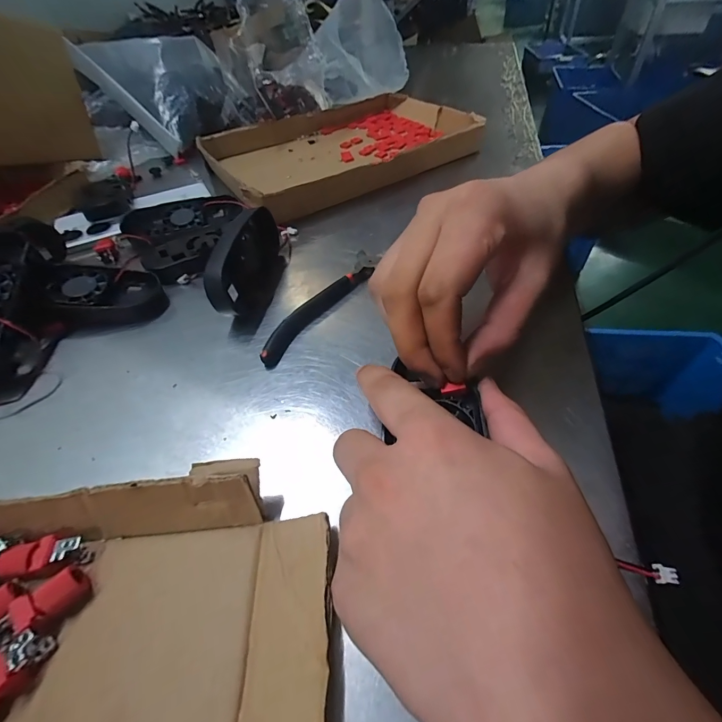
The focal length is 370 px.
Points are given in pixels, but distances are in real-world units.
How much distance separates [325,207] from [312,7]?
1.089m

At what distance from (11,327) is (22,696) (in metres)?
0.214

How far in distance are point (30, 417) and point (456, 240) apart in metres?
0.291

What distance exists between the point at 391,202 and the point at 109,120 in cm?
53.3

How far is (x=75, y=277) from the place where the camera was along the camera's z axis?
0.307 meters

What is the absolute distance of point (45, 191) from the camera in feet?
1.350

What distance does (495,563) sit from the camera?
99 millimetres

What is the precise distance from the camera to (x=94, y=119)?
607mm

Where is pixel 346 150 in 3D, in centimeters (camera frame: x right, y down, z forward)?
(-1.6, -29.1, 50.2)

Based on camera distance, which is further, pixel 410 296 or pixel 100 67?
pixel 100 67

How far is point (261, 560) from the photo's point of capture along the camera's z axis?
0.574 ft

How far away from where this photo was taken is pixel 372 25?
27.39 inches

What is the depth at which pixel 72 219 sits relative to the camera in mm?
428

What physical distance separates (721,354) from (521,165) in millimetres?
830

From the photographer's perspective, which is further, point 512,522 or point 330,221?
point 330,221

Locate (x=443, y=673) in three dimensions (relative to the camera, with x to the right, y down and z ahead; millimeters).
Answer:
(23, 83, 98)

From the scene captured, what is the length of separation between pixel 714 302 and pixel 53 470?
1494 millimetres

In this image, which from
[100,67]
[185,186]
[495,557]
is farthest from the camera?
[100,67]

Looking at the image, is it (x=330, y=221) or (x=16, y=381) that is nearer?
(x=16, y=381)

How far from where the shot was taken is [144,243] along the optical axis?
35.6 centimetres

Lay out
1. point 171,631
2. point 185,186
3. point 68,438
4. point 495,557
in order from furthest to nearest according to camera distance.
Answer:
point 185,186 > point 68,438 > point 171,631 > point 495,557

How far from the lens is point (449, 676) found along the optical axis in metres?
0.097

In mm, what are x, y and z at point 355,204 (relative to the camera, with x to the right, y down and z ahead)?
(-3, -175, 407)
